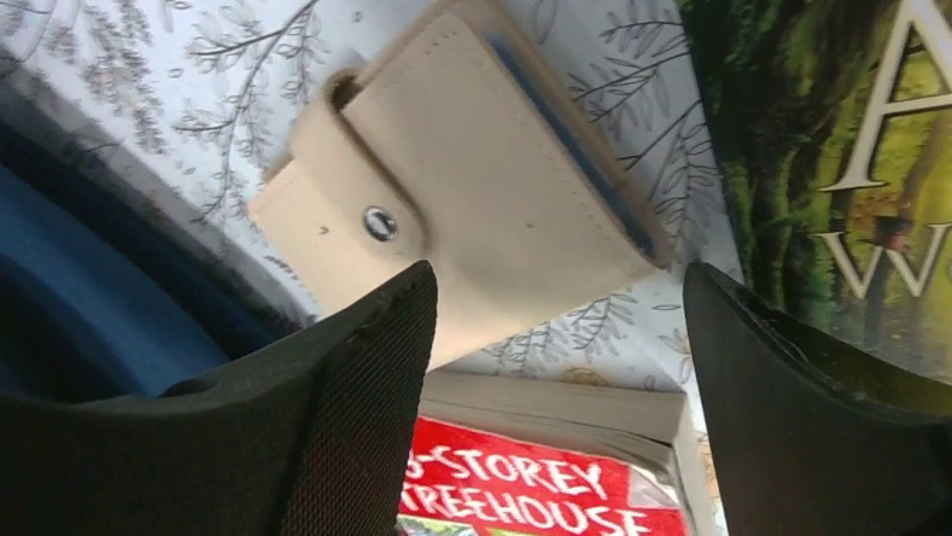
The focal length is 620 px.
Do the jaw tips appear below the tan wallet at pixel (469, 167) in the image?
yes
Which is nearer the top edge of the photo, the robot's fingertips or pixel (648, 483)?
the robot's fingertips
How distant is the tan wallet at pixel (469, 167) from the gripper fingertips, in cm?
approx. 3.6cm
